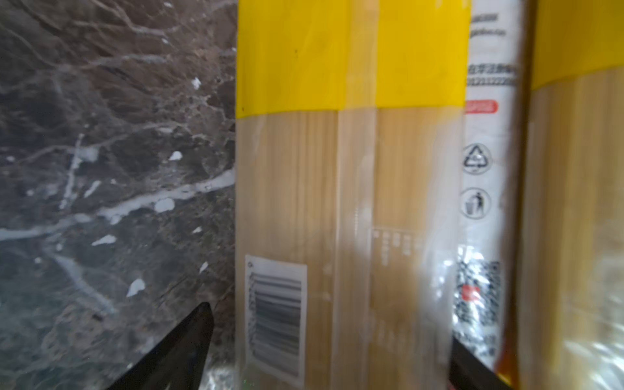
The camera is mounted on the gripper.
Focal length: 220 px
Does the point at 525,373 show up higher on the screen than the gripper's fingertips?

no

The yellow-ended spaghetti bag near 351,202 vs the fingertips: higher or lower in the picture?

higher

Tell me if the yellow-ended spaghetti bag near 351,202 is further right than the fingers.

yes

